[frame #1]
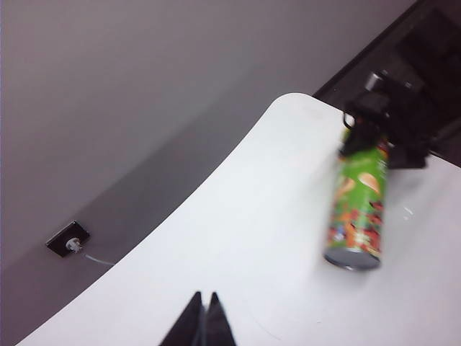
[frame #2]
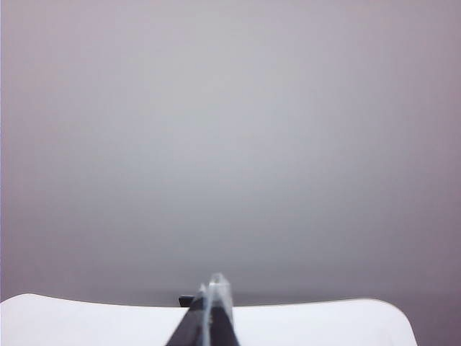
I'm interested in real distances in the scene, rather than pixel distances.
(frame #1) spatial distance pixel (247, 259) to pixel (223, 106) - 27.4 inches
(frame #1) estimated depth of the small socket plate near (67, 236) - 33.9 inches
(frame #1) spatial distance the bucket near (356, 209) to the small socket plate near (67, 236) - 29.7 inches
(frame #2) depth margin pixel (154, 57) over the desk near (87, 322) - 9.1 inches
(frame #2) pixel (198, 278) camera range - 38.3 inches
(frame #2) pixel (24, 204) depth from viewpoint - 41.3 inches
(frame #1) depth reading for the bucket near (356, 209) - 16.3 inches
